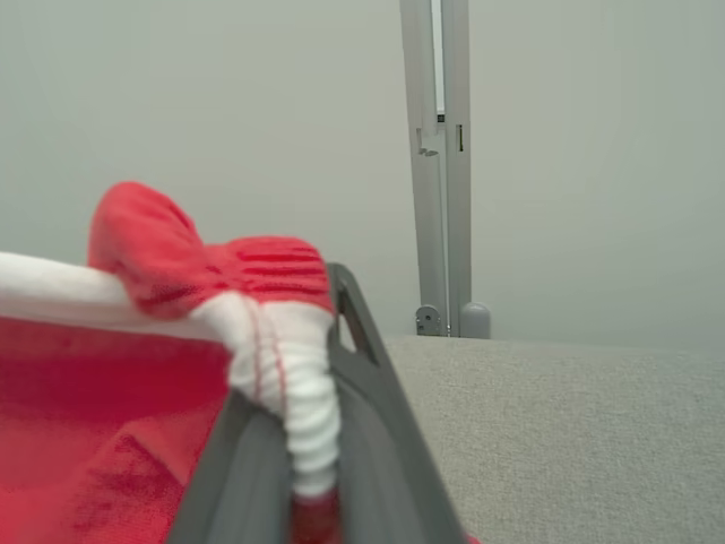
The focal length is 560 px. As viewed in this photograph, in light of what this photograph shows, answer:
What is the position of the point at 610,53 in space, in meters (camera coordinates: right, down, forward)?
(0.277, -0.245, 0.643)

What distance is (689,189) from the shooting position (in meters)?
0.689

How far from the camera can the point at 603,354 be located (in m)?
0.525

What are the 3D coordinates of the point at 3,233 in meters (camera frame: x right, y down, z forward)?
(-0.682, -0.071, 0.984)

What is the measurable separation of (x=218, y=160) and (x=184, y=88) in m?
0.114

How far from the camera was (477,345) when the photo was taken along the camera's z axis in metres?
0.551

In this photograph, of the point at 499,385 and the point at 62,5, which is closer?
the point at 499,385

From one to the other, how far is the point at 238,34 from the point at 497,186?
399mm

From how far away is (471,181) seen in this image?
74.8cm

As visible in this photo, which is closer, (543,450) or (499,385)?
(543,450)

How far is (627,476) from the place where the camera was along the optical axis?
381mm

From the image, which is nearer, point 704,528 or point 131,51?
point 704,528

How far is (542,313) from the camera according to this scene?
809 millimetres

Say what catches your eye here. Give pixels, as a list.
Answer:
- garment (24,421)

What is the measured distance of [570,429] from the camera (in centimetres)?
42.2

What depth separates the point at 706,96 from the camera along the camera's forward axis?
0.641 meters

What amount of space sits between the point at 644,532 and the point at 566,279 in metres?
0.469

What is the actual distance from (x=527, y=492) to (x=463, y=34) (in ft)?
1.695
